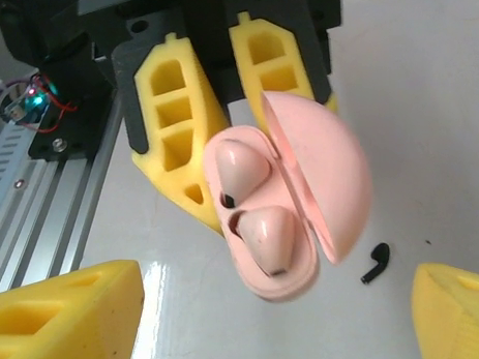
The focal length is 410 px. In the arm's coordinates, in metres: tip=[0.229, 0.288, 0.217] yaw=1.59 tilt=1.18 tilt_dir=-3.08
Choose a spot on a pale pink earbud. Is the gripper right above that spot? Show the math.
Pale pink earbud: pixel (267, 231)
Spot straight below the gripper: (276, 282)
Error right in the picture ≈ -0.002 m
Error up in the picture ≈ 0.009 m
Picture right, in the arm's axes = (cos(yaw), sin(yaw)) = (cos(1.59), sin(1.59)) = (-0.019, 1.000)
Picture up, in the arm's axes = (-sin(yaw), cos(yaw)) = (-1.000, -0.019)
Move = error right · picture right + error up · picture up = -0.002 · (-0.019, 1.000) + 0.009 · (-1.000, -0.019) = (-0.009, -0.002) m
Goal = tip + move = (0.229, 0.288) + (-0.009, -0.002) = (0.220, 0.286) m
Distance to move = √((-0.009)² + (-0.002)²) = 0.009 m
Lined up (within 0.02 m)? 0.009 < 0.02, so yes
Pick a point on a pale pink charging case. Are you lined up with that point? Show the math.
Pale pink charging case: pixel (320, 179)
Spot straight below the gripper: (276, 282)
Error right in the picture ≈ 0.011 m
Error up in the picture ≈ 0.015 m
Picture right, in the arm's axes = (cos(yaw), sin(yaw)) = (cos(1.59), sin(1.59)) = (-0.019, 1.000)
Picture up, in the arm's axes = (-sin(yaw), cos(yaw)) = (-1.000, -0.019)
Move = error right · picture right + error up · picture up = 0.011 · (-0.019, 1.000) + 0.015 · (-1.000, -0.019) = (-0.015, 0.011) m
Goal = tip + move = (0.229, 0.288) + (-0.015, 0.011) = (0.214, 0.299) m
Distance to move = √((-0.015)² + 0.011²) = 0.019 m
Lined up (within 0.02 m)? 0.019 < 0.02, so yes
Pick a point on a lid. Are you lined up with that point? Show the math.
Lid: pixel (322, 156)
Spot straight below the gripper: (276, 282)
Error right in the picture ≈ 0.012 m
Error up in the picture ≈ 0.020 m
Picture right, in the arm's axes = (cos(yaw), sin(yaw)) = (cos(1.59), sin(1.59)) = (-0.019, 1.000)
Picture up, in the arm's axes = (-sin(yaw), cos(yaw)) = (-1.000, -0.019)
Move = error right · picture right + error up · picture up = 0.012 · (-0.019, 1.000) + 0.020 · (-1.000, -0.019) = (-0.020, 0.012) m
Goal = tip + move = (0.229, 0.288) + (-0.020, 0.012) = (0.209, 0.300) m
Distance to move = √((-0.020)² + 0.012²) = 0.023 m
Lined up (within 0.02 m)? 0.023 ≥ 0.02, so no
